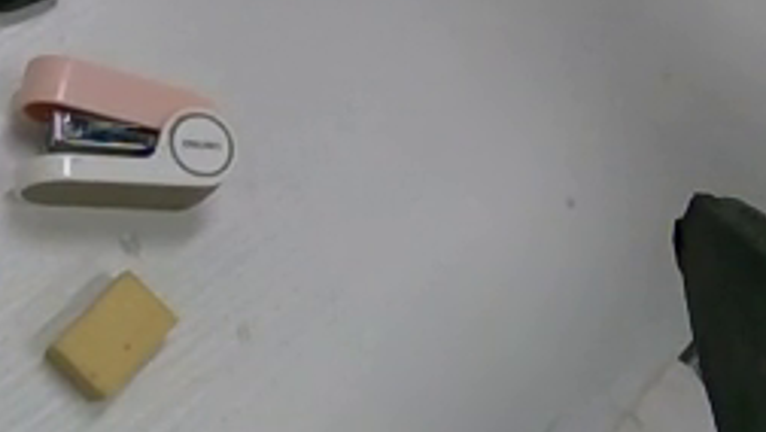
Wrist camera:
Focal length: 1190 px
Before the grasp: does the eraser fit within a 0.5 in grip aperture? Reply YES or NO.
Answer: NO
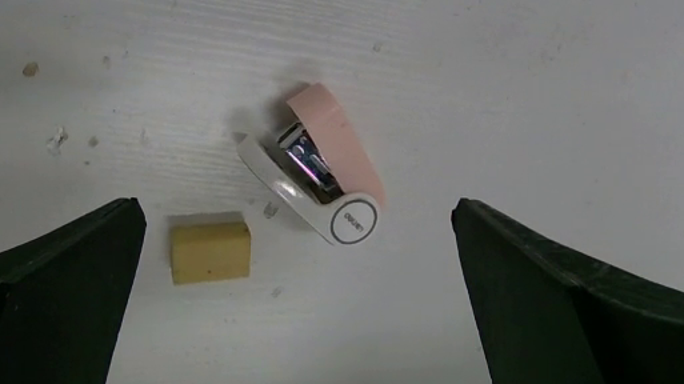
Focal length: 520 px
Before the grasp: does the tan eraser fit within a 3 in grip aperture? Reply YES or NO.
Answer: YES
